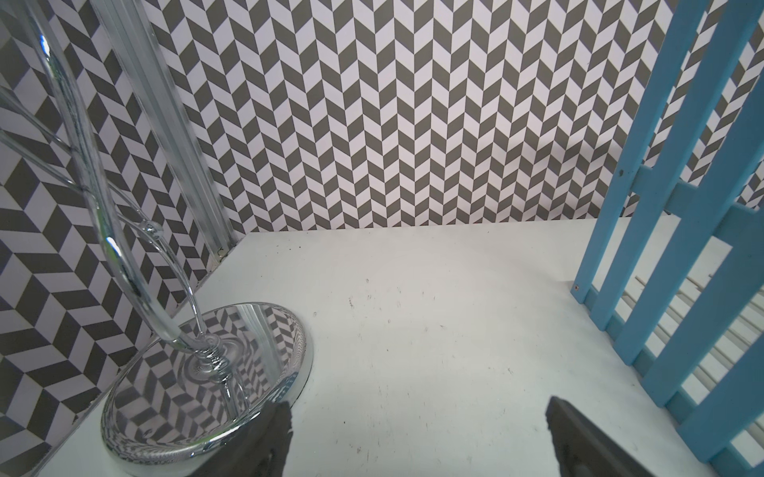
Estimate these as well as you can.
[request] In image space from the wrist cam, does the gripper go up or down toward the blue side fence?
A: down
B: up
[reply] A
[request] How far left/right must the TCP travel to sit in line with the blue side fence?
A: 206 mm left
B: 206 mm right
[reply] B
